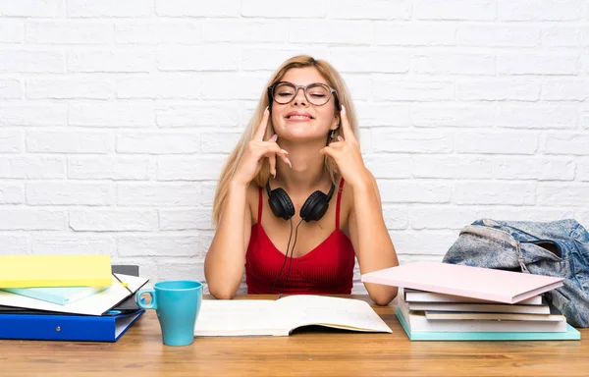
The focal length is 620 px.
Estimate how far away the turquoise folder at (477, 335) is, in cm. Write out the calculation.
Edge pixels: (397, 320), (580, 339)
Physical span ≈ 33.1 cm
Span in the image = √((580 - 397)² + (339 - 320)²) = 184 px
Distance = focal length × physical span / span in the image = 620 × 33.1 / 184 = 111.5 cm
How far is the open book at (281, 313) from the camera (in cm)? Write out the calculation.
Edge pixels: (196, 319), (376, 313)
Physical span ≈ 34.9 cm
Span in the image = √((376 - 196)² + (319 - 313)²) = 180 px
Distance = focal length × physical span / span in the image = 620 × 34.9 / 180 = 120.2 cm
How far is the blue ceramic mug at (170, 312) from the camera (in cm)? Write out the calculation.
Edge pixels: (135, 298), (202, 298)
Physical span ≈ 11.2 cm
Span in the image = 202 - 135 = 67 px
Distance = focal length × physical span / span in the image = 620 × 11.2 / 67 = 103.6 cm
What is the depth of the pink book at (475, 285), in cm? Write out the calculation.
Edge pixels: (375, 271), (546, 291)
Physical span ≈ 31.2 cm
Span in the image = √((546 - 375)² + (291 - 271)²) = 172 px
Distance = focal length × physical span / span in the image = 620 × 31.2 / 172 = 112.5 cm
